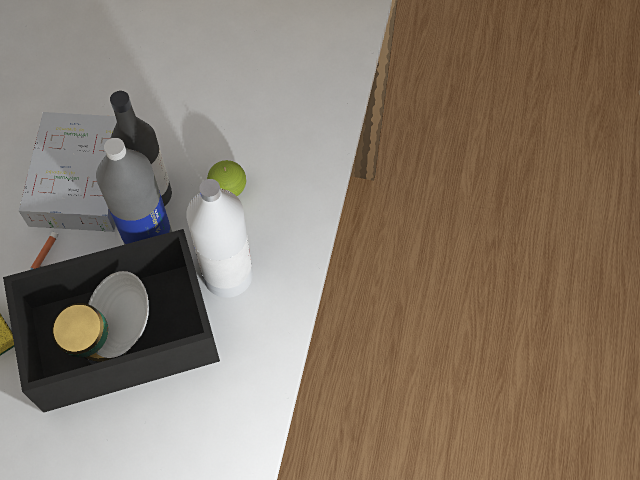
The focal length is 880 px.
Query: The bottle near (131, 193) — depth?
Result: 1.36 metres
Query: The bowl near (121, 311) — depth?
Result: 1.46 metres
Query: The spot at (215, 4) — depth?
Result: 1.83 metres
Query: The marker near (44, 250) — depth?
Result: 1.56 metres
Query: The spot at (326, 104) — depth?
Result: 1.72 metres
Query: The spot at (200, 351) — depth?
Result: 1.42 metres
